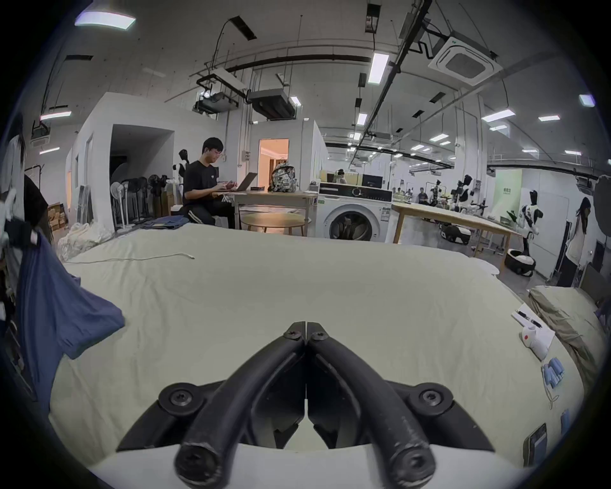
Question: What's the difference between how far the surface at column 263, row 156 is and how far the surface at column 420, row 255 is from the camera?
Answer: roughly 5.47 meters

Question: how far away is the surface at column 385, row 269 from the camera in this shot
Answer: roughly 0.61 meters

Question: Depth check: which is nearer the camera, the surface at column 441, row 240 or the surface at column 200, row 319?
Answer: the surface at column 200, row 319

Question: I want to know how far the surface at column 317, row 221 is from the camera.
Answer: roughly 1.42 meters

